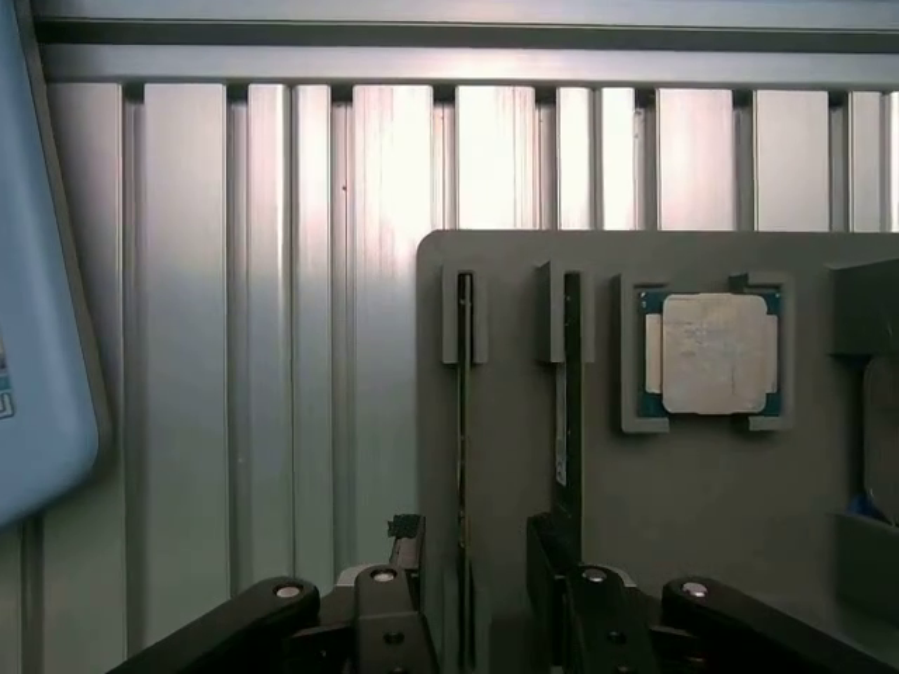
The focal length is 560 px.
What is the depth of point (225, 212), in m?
0.21
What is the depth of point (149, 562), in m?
0.21
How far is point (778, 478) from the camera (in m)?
0.21
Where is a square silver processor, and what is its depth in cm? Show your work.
Position in the image: (719, 337)
Edges: (718, 294), (718, 414)
Apparent size = 414 - 294 = 120 px
True size: about 4.3 cm
Distance = focal length * true size / apparent size = 560 * 4.3 / 120 = 20.1 cm
